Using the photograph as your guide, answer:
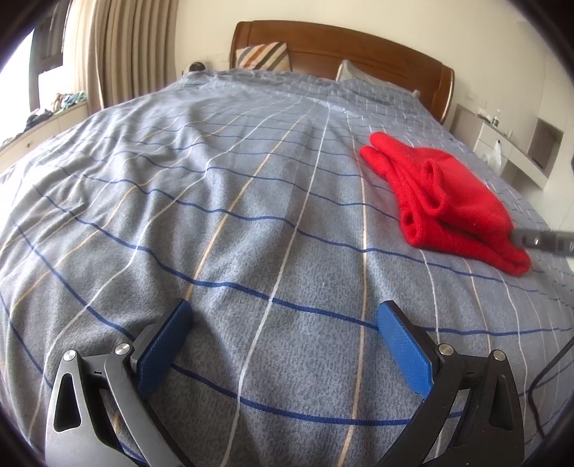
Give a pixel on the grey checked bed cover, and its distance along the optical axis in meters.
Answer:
[251, 216], 0.139 meters

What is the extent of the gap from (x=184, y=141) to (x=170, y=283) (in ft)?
0.688

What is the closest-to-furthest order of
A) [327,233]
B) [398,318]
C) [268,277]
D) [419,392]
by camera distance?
1. [419,392]
2. [398,318]
3. [268,277]
4. [327,233]

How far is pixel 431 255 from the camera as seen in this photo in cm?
13.6

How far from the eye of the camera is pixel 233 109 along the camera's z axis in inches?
14.68

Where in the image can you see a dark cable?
(530, 392)

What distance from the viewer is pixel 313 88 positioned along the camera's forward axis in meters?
0.900

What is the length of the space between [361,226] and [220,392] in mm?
133

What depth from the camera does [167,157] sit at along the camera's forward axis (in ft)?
0.682

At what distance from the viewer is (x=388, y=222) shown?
0.517 ft

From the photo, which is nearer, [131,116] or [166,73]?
[131,116]

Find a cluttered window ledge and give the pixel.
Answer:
(47, 115)

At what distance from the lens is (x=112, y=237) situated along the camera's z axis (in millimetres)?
120

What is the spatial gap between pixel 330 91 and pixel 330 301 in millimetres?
1113

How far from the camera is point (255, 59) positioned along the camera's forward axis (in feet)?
3.956

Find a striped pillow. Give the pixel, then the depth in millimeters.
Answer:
(266,56), 1198 millimeters

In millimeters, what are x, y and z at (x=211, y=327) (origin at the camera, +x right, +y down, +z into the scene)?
(-31, 38, 86)

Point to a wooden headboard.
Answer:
[359, 43]

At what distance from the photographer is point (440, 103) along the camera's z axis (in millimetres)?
1173

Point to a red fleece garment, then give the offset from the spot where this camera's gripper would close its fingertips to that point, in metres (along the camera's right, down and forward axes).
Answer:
[448, 201], offset (0.126, -0.063, 0.002)

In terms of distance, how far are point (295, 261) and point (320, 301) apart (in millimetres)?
26

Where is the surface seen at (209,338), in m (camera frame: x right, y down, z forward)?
(-0.031, 0.042, 0.082)

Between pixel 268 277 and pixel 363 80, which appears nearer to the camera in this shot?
pixel 268 277
